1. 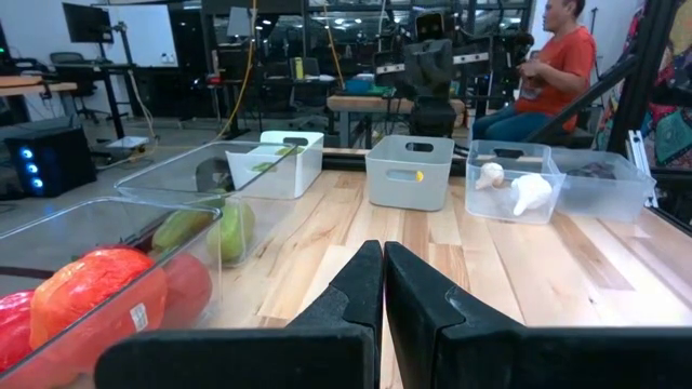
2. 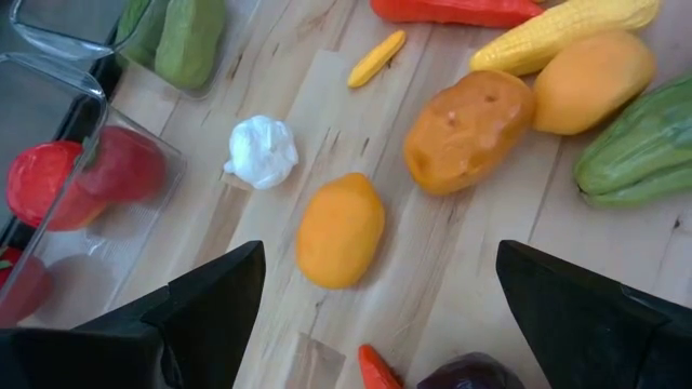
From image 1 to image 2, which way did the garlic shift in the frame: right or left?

Left.

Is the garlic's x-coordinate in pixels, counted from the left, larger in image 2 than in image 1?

No.

